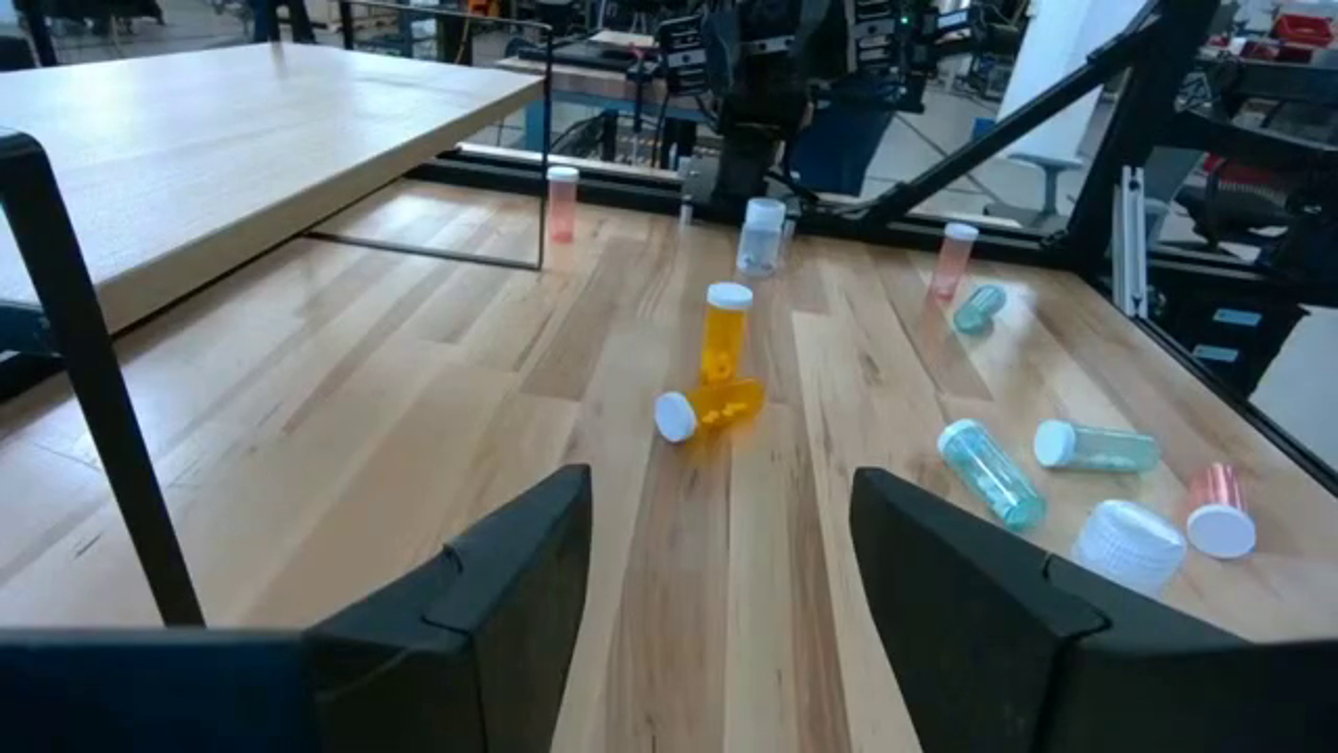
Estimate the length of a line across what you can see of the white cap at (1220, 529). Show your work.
Actual size ≈ 2.7 cm
Edges: (1220, 505), (1220, 557)
Size in pixels = 557 - 505 = 52 px
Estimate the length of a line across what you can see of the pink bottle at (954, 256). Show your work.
Actual size ≈ 6.7 cm
Edges: (943, 300), (963, 225)
Size in pixels = sqrt((963 - 943)^2 + (300 - 225)^2) = 78 px
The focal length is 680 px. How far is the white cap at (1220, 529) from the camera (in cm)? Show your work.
Distance = focal length * actual size / size in pixels = 680 * 2.7 / 52 = 35.3 cm
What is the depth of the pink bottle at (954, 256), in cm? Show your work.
Distance = focal length * actual size / size in pixels = 680 * 6.7 / 78 = 58.4 cm
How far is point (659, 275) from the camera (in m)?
0.58
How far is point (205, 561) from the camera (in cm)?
26.7
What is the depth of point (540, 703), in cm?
7.6
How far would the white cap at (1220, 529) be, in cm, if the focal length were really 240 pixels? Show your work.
Distance = focal length * actual size / size in pixels = 240 * 2.7 / 52 = 12.5 cm
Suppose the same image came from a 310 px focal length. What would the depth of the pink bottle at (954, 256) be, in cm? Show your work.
Distance = focal length * actual size / size in pixels = 310 * 6.7 / 78 = 26.6 cm
